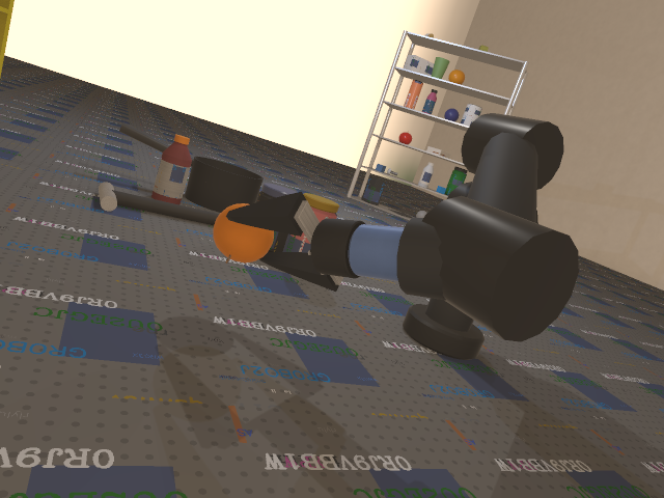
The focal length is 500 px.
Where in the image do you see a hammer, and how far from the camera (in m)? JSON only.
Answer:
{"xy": [151, 205], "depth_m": 0.926}

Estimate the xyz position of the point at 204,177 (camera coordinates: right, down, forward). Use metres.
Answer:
(-0.287, -0.161, 1.124)

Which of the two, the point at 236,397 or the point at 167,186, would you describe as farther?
the point at 167,186

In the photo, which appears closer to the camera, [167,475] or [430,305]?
[167,475]

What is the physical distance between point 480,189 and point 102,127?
70.38 inches

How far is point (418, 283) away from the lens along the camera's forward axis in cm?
42.7

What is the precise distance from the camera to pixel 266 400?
448 millimetres

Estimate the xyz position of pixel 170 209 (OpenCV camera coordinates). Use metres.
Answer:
(-0.306, -0.076, 0.943)

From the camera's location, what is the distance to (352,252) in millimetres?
463

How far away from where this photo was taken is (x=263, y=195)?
927mm

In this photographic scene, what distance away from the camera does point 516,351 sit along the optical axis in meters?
0.859

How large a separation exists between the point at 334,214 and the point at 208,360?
17.24 inches

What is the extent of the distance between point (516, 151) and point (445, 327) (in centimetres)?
27.5

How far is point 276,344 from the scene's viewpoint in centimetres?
56.7

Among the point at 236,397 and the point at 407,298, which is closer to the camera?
the point at 236,397

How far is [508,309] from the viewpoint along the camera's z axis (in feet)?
1.232

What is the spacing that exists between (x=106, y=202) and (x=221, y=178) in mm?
311

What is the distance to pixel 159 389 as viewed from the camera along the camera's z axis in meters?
0.412

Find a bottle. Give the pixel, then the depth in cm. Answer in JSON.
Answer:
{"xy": [172, 171], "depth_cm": 103.5}

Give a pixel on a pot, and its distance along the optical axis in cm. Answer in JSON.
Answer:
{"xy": [210, 180], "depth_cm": 112.1}
